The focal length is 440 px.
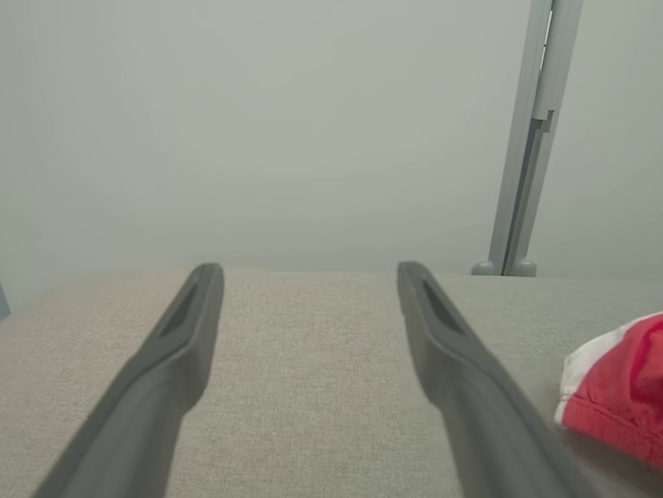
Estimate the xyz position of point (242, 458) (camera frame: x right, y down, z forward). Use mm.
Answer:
(-51, 121, 251)

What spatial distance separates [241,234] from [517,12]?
55.4cm

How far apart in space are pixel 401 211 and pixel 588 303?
1.243ft

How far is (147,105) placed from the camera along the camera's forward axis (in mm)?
687

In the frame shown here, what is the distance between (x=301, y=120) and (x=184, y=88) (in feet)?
0.622

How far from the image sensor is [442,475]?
9.47 inches

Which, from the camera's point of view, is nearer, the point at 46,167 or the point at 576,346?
the point at 576,346

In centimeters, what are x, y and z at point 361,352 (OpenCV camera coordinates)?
(2.4, 8.0, 33.8)

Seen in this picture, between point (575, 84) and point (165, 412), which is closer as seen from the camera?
point (165, 412)

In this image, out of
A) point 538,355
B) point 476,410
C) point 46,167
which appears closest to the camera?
point 476,410

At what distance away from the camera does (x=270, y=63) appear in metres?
0.660

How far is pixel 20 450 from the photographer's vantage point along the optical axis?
0.840 ft

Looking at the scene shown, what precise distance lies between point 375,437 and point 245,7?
0.612 meters

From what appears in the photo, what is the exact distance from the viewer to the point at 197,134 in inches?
27.79

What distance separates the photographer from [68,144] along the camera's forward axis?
71.4 cm

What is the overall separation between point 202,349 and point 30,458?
9.85 inches

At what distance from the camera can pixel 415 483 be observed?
0.237 m

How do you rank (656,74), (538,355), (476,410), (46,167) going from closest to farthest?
(476,410)
(538,355)
(656,74)
(46,167)

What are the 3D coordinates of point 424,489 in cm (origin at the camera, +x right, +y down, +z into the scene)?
(5.0, 12.8, 23.3)

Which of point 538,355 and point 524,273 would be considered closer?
point 538,355

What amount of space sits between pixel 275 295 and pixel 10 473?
24.6 cm

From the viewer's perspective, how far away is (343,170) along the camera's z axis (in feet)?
2.383

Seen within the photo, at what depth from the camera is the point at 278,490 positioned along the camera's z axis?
23.3 cm
